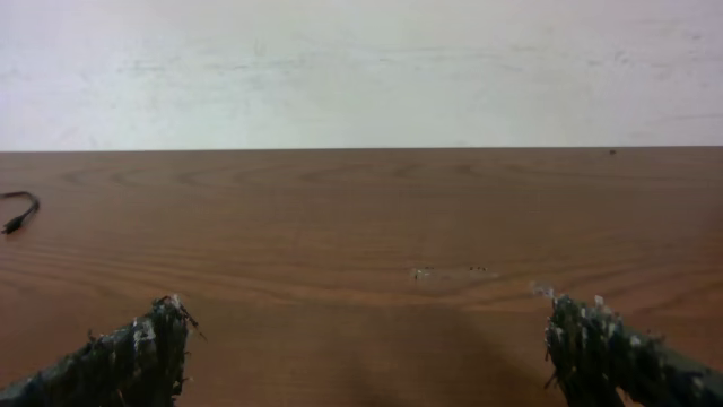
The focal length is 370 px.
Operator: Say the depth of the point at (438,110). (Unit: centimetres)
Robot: 57.7 cm
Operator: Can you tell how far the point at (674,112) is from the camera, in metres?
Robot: 0.548 m
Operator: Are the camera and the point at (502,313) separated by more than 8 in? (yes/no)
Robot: Yes
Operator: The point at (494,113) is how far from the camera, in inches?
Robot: 22.5 in
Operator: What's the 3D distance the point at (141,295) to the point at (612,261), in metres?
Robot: 0.457 m
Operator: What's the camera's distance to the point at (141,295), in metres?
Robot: 0.347 m
